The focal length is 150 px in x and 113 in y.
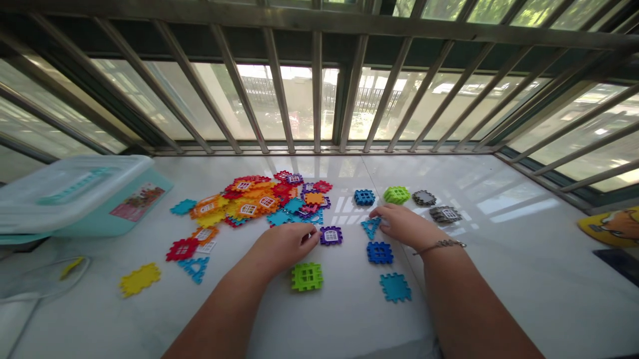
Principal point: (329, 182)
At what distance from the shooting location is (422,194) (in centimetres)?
46.3

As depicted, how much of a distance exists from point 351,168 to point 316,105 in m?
0.388

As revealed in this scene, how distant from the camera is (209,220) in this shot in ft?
1.227

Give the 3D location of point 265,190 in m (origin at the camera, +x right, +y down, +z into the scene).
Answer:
(-0.180, 0.031, 0.437)

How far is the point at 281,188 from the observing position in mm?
464

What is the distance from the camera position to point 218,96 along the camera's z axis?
1556 mm

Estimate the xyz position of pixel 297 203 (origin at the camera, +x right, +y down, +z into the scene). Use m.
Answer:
(-0.086, 0.077, 0.421)

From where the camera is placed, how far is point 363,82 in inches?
208.66

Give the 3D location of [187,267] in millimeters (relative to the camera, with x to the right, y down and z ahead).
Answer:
(-284, 226, 309)

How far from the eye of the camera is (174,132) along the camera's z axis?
68.4cm

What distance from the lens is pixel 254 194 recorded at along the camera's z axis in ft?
1.344

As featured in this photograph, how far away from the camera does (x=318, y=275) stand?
0.295 meters

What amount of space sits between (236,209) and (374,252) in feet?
1.157

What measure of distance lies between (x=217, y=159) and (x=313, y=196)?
0.452m

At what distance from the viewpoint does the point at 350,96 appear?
433 mm

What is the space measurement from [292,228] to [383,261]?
21.7cm

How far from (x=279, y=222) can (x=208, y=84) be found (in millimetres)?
1964
